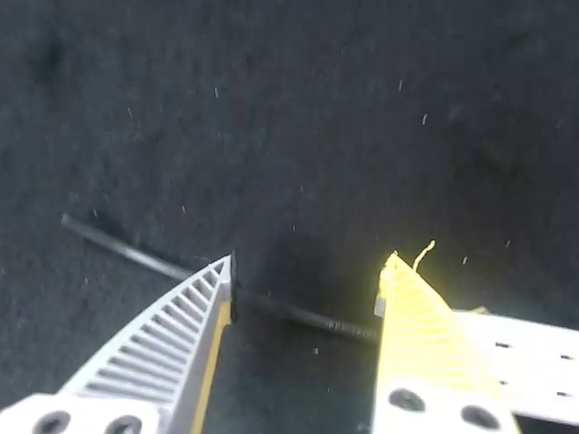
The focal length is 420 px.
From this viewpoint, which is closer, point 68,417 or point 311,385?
point 68,417

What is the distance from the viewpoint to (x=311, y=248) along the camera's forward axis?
0.525 ft

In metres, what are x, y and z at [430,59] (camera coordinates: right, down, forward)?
(0.059, -0.066, 0.176)

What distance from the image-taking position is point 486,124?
0.173m

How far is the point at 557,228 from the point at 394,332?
11.2 cm

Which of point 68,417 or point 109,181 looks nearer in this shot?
point 68,417

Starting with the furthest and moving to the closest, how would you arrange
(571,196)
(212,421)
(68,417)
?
1. (571,196)
2. (212,421)
3. (68,417)

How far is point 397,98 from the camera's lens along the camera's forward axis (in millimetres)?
172

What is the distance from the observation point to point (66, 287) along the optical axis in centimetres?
15.3

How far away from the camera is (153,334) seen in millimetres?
92

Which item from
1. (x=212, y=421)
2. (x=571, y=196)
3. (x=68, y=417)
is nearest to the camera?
(x=68, y=417)

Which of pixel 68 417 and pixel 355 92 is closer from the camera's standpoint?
pixel 68 417

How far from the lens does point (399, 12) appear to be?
0.179 meters

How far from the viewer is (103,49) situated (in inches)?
6.58

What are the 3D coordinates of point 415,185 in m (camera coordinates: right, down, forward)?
(0.050, -0.013, 0.167)

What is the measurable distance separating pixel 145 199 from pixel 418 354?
11.5cm

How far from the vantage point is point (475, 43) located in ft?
0.587

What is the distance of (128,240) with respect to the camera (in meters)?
0.157

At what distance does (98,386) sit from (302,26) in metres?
0.154

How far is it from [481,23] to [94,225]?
0.592ft

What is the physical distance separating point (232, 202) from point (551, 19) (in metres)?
0.160

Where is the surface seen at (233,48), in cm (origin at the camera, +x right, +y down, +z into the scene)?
(-2.3, -7.0, 17.2)

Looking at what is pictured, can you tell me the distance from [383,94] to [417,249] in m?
0.064
